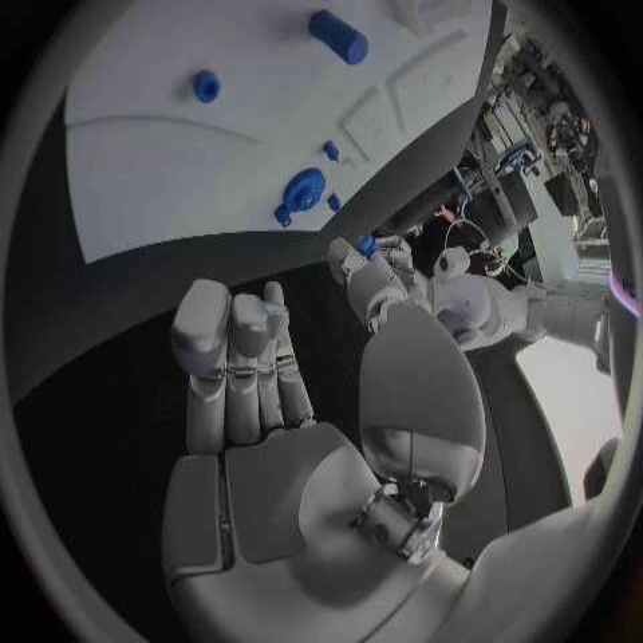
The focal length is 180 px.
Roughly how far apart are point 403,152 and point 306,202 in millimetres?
221

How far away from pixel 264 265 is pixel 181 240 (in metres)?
0.23

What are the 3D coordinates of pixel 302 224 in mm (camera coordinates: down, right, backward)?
(-142, -25, -315)

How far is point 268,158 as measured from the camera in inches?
5.74

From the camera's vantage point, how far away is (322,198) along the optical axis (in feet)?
0.90

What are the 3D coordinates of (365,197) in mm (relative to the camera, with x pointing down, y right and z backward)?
(-227, 113, -370)

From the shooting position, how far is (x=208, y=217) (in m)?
0.16

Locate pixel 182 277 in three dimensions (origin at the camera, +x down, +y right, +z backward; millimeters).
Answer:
(-51, -198, -224)

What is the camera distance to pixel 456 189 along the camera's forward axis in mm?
1006

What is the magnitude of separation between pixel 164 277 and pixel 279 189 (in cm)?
18.0

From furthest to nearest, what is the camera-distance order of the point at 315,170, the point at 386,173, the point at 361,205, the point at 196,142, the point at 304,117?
the point at 361,205 → the point at 386,173 → the point at 315,170 → the point at 304,117 → the point at 196,142

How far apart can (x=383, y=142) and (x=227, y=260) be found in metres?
0.28

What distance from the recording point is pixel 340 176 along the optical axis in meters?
0.24

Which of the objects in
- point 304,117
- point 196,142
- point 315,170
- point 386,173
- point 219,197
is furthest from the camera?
point 386,173

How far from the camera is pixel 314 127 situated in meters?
0.14

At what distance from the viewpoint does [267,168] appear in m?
0.15

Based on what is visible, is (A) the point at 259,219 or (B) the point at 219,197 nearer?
(B) the point at 219,197

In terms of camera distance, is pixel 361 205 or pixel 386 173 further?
pixel 361 205

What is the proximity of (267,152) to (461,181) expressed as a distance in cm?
132.9

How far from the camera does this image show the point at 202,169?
11.2cm

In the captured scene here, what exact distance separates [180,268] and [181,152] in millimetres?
152

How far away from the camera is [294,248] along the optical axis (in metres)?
0.41

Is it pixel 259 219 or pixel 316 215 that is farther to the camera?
pixel 316 215
